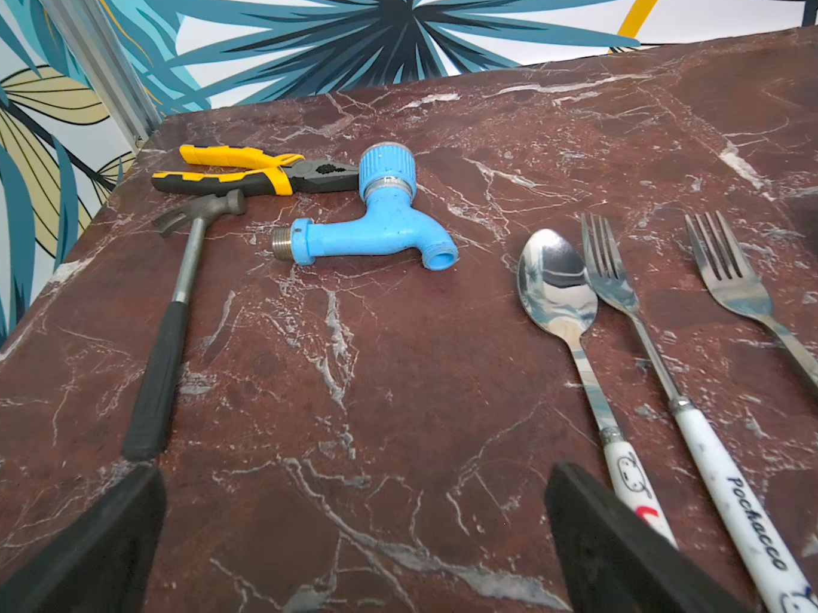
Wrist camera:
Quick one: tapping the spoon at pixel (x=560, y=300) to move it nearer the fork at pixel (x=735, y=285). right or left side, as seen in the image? Left
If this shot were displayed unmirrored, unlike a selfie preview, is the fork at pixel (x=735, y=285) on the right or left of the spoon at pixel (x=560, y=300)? Right
